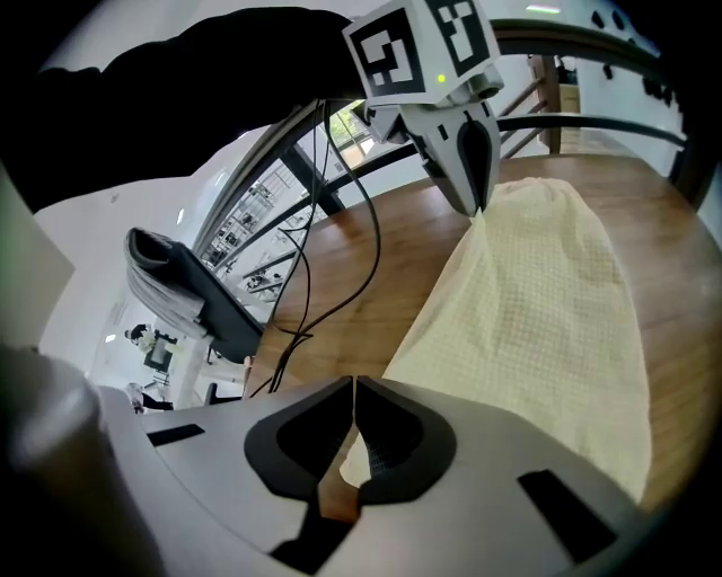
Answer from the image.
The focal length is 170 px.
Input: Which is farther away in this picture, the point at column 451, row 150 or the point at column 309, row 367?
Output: point at column 309, row 367
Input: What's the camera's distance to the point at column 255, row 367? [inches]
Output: 11.7
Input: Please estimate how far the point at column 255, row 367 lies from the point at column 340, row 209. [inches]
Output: 19.9
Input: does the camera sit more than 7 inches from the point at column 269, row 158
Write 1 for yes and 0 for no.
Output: 1
